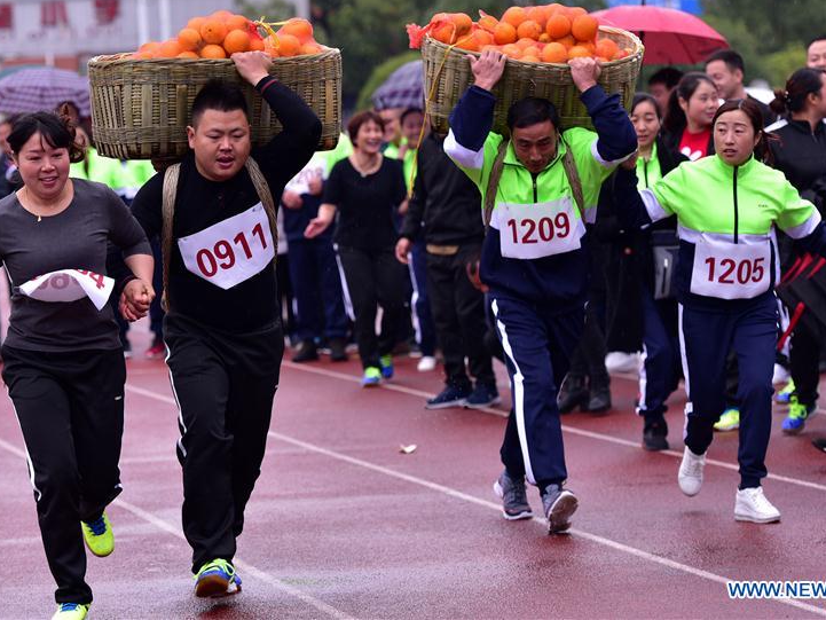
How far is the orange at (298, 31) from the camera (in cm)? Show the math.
Edges: (279, 30), (313, 30)
True size ≈ 14.1 cm
Size in pixels = 313 − 279 = 34 px
Focal length ≈ 3700 px
Distance = focal length × true size / size in pixels = 3700 × 14.1 / 34 = 1534.4 cm
